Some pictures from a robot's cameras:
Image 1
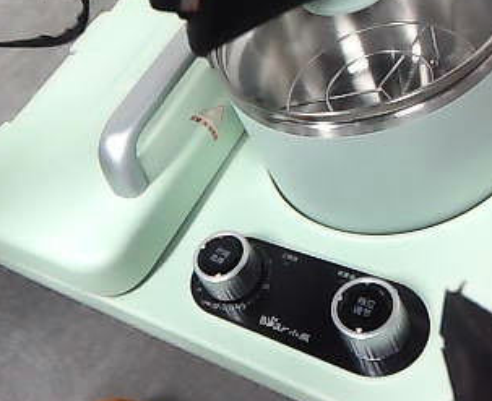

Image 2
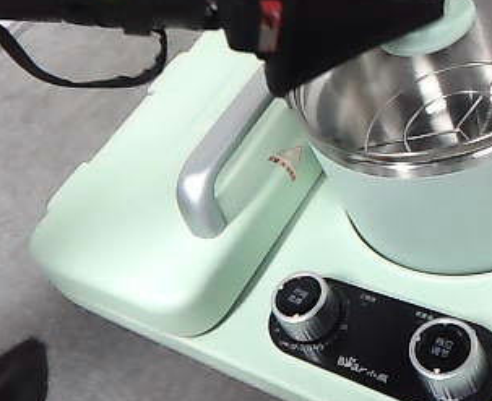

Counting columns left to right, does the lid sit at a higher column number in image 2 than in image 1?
yes

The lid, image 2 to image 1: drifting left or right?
left

